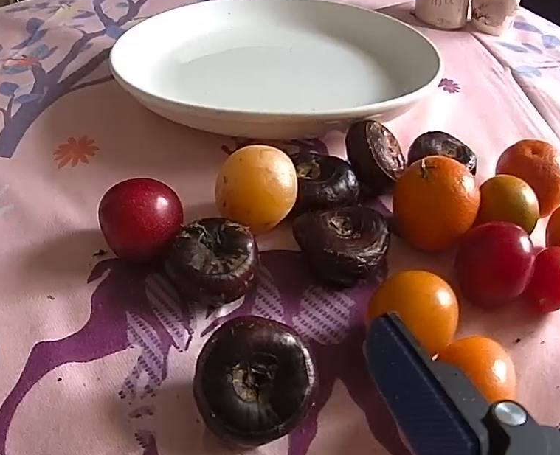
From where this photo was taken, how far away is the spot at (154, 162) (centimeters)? 26.6 cm
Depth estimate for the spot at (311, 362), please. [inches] 5.9 in
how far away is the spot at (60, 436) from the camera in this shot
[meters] 0.143 m
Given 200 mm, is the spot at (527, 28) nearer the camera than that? no
